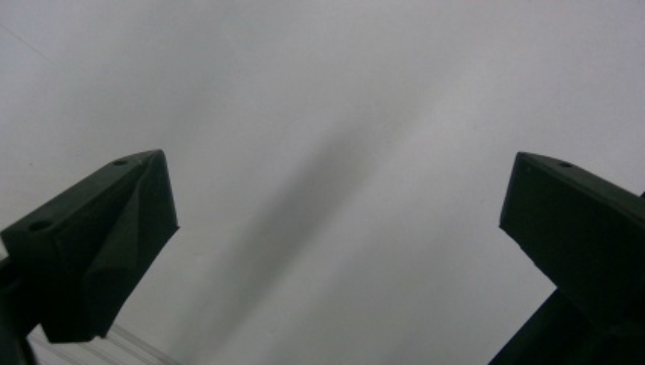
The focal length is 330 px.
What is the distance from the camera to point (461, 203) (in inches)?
6.83

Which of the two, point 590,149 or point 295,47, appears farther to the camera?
point 590,149

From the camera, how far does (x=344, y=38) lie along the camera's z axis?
0.512 feet

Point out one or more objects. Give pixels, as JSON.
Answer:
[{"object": "clear tray", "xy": [114, 349]}]

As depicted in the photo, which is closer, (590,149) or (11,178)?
(11,178)

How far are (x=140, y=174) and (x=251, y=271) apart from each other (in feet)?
0.346

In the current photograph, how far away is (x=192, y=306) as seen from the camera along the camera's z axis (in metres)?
0.169

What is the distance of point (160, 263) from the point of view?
0.539 feet

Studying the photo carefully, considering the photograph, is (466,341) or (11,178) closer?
(11,178)

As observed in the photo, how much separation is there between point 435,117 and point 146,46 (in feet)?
0.461

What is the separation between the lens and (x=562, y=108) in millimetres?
170

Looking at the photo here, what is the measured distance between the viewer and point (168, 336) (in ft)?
0.558

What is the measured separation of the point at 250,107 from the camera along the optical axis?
157 millimetres

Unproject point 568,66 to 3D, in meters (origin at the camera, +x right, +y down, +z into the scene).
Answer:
(0.125, -0.060, 0.167)

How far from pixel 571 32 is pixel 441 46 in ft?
0.222

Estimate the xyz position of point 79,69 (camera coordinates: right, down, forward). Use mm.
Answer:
(-109, -51, 147)

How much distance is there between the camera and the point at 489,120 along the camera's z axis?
0.552 feet

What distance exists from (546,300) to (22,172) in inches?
10.94
